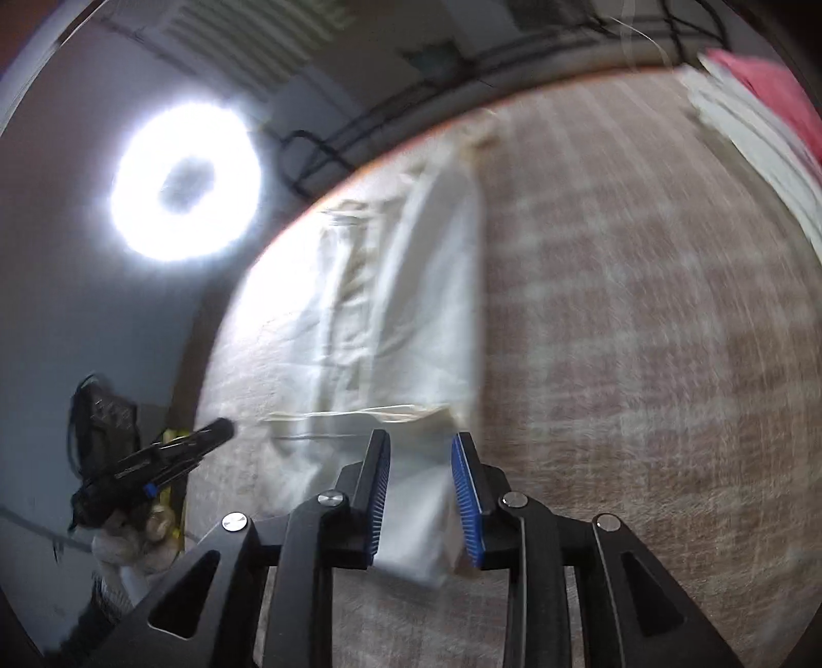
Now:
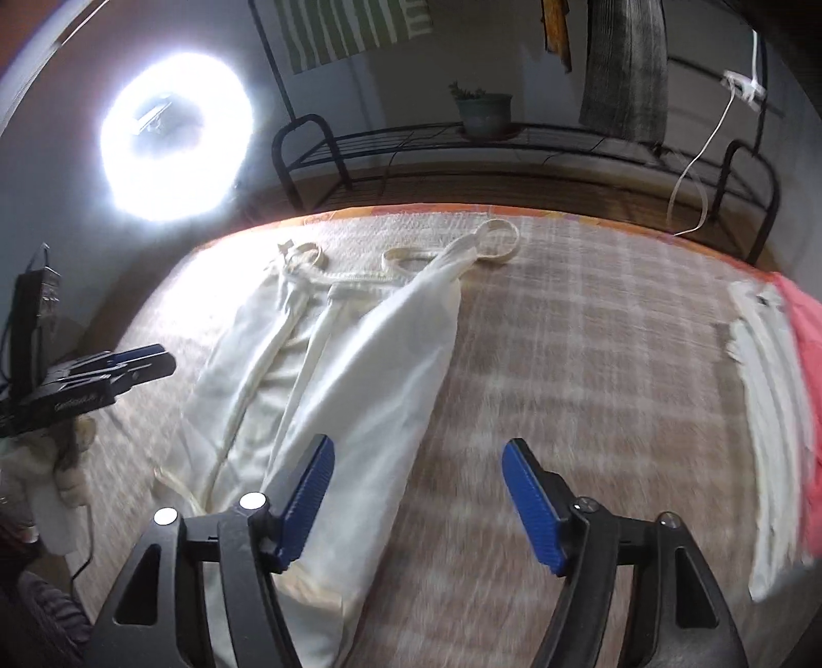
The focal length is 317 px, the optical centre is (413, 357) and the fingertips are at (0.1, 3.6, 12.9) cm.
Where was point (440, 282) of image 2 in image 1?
[451, 162]
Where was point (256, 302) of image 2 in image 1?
[320, 252]
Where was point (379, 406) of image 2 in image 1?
[438, 256]
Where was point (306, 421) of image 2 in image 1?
[386, 302]
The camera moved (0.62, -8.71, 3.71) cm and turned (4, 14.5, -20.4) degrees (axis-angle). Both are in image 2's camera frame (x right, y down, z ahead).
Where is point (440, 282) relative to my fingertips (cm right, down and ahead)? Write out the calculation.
Match in image 1: (451, 162)
Lens distortion: too large to triangulate
Depth by eye: about 20.6 cm
Right of the camera = (x - centre x) * depth / focal length = (440 - 413) * 20.6 / 317 = 1.8 cm
Down from the camera = (y - centre y) * depth / focal length = (282 - 357) * 20.6 / 317 = -4.9 cm
Offset = (right, down, depth) - fingertips = (1.8, -4.9, 20.6) - (0.1, 3.6, 12.9) = (1.7, -8.5, 7.7) cm
If I closed now, would that point be between the fingertips? no
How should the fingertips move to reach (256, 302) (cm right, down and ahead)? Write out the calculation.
Match in image 1: (320, 252)
Lens distortion: too large to triangulate
Depth by eye: about 27.3 cm
Right of the camera: about -15.0 cm
Down from the camera: about -5.2 cm
Offset = (right, down, depth) - fingertips = (-15.0, -5.2, 27.3) - (0.1, 3.6, 12.9) = (-15.1, -8.8, 14.4) cm
If I closed now, would that point be between the fingertips? no
